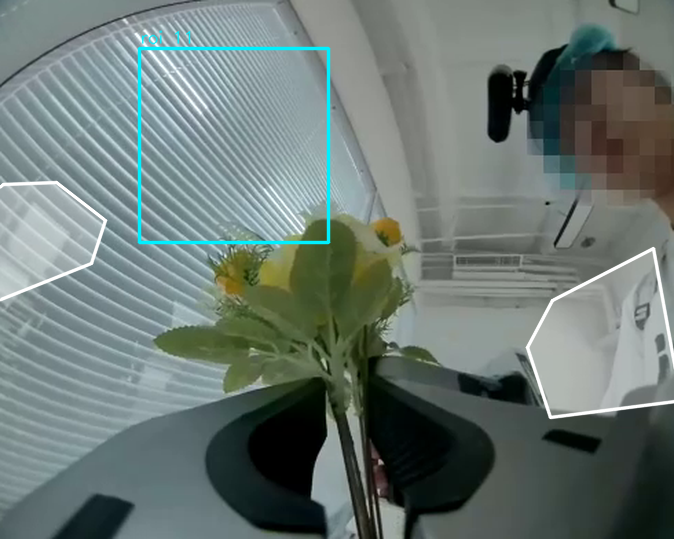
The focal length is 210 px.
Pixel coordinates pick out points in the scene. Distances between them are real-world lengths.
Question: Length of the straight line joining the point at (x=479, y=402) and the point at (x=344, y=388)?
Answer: Roughly 63 mm.

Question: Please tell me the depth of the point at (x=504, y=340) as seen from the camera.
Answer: 2241 mm or so.

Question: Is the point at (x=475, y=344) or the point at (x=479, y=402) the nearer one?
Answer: The point at (x=479, y=402), by the look of it.

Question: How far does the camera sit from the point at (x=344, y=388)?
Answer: It's about 95 mm away.

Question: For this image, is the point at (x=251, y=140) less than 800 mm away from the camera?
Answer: yes

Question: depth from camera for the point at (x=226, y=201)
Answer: Looks like 414 mm.

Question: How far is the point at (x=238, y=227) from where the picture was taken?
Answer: It's about 444 mm away.

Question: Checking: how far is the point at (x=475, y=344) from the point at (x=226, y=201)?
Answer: The distance is about 3183 mm.

